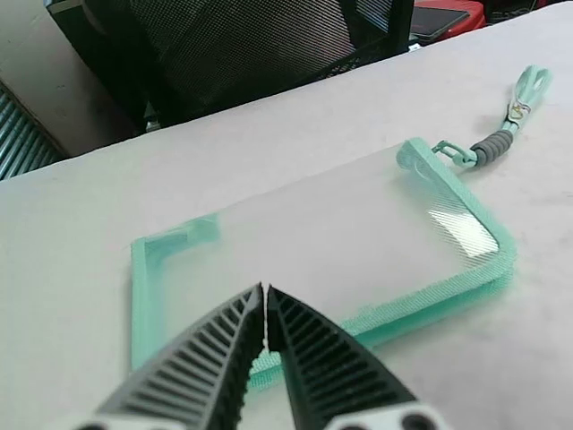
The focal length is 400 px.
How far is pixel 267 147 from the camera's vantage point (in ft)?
1.309

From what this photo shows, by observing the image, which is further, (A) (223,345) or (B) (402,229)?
(B) (402,229)

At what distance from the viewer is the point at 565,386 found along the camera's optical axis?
0.194m

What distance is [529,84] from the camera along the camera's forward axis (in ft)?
1.200

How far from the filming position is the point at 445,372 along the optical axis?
0.214 meters

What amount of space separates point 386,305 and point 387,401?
158mm

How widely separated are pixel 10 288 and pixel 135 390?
0.336 meters

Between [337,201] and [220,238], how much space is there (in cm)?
9.8

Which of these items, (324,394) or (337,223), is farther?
(337,223)

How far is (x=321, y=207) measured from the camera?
31.7cm

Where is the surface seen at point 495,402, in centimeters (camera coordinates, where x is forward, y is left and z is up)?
(19.7, -10.1, -9.0)

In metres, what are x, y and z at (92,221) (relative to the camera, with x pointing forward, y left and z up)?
(0.386, 0.185, -0.004)

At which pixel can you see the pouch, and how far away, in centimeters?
(358, 243), 28.2 centimeters

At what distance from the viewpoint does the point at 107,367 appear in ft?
0.864

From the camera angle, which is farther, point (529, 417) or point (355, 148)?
point (355, 148)

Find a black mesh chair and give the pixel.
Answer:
(234,46)

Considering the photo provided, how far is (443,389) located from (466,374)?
0.049 feet

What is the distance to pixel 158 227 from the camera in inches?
13.91

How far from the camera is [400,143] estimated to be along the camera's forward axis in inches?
13.61
